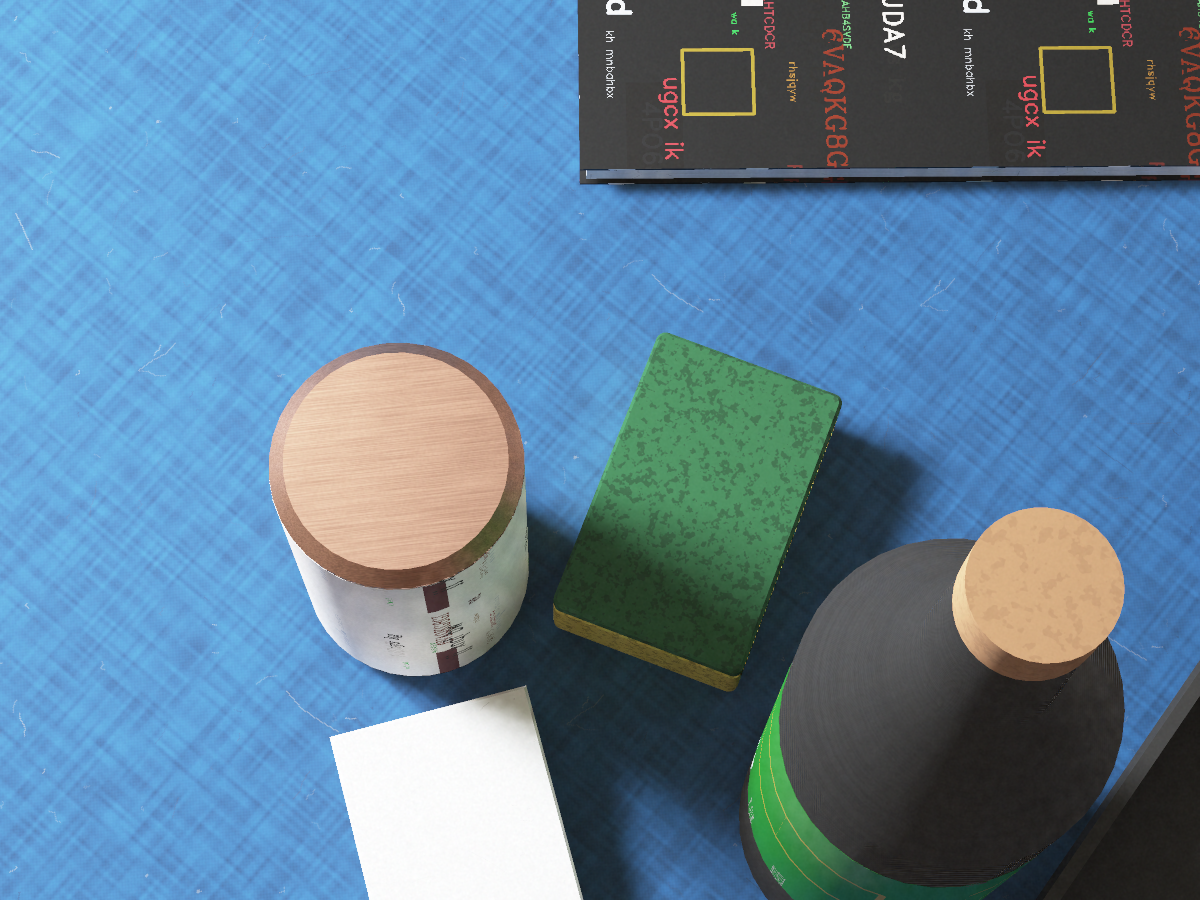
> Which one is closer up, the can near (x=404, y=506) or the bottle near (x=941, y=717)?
The bottle
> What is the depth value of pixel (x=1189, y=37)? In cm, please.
86.0 cm
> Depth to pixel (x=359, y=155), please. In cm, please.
85.8 cm
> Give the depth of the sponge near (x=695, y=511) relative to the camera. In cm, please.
79.7 cm
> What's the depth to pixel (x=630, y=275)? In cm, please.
84.9 cm
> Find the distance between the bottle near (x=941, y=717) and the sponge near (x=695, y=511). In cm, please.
23.1 cm
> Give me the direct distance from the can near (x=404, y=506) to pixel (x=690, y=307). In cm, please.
17.5 cm
